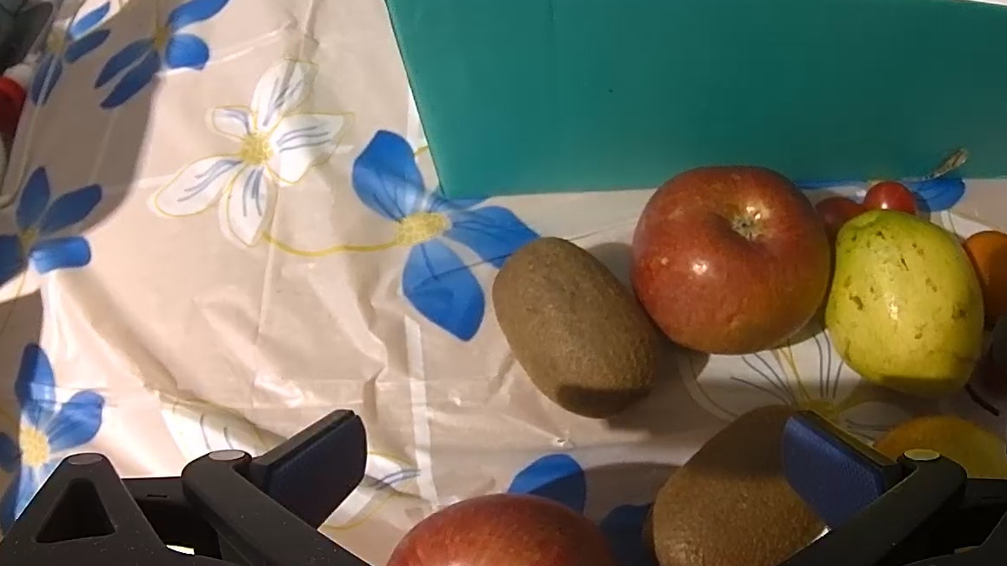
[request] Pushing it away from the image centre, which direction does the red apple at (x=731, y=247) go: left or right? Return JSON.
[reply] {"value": "right"}
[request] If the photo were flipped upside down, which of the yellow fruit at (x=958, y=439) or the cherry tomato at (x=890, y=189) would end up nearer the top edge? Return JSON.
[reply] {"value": "the yellow fruit"}
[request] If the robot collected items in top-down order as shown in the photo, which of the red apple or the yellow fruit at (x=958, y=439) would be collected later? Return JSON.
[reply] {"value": "the yellow fruit"}
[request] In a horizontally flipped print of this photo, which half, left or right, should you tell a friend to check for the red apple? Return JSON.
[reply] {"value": "left"}
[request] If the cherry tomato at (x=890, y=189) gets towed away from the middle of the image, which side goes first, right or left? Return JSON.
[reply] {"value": "right"}
